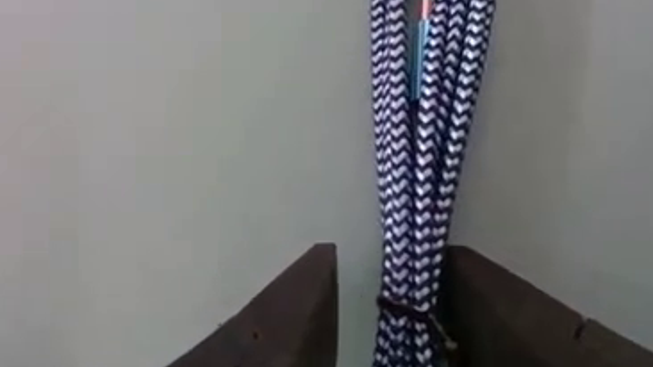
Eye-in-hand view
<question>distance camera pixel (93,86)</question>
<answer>Roughly 14 cm.</answer>
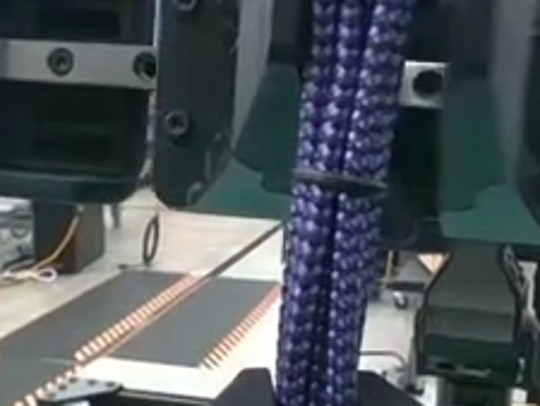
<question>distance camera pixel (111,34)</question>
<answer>Roughly 17 cm.</answer>
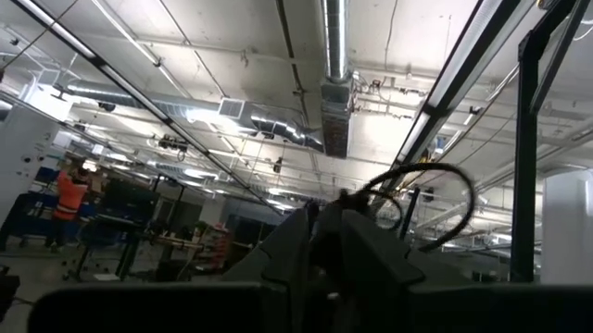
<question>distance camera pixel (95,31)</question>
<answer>Roughly 292 cm.</answer>
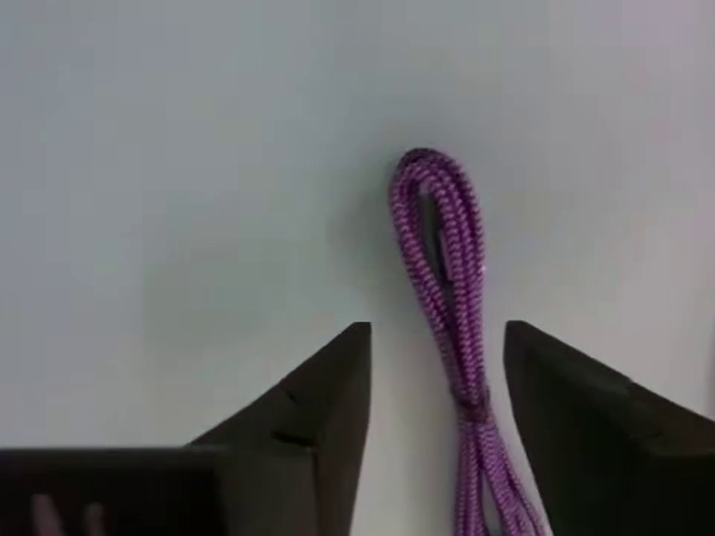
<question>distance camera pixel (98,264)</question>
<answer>Roughly 15 cm.</answer>
